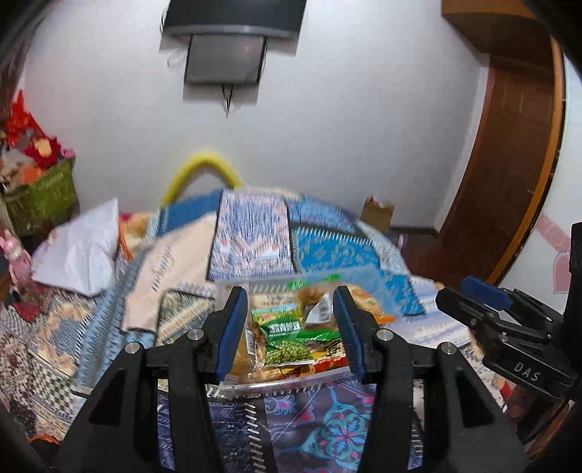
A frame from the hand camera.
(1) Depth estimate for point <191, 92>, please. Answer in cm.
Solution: roughly 92.9 cm
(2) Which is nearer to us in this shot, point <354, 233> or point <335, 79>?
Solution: point <354, 233>
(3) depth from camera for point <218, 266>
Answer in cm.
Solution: roughly 39.6 cm
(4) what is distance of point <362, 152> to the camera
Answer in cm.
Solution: roughly 136.7 cm
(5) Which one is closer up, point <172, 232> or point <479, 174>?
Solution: point <172, 232>
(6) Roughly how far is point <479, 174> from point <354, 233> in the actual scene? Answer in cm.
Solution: roughly 176.0 cm
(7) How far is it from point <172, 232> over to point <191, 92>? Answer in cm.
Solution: roughly 89.2 cm
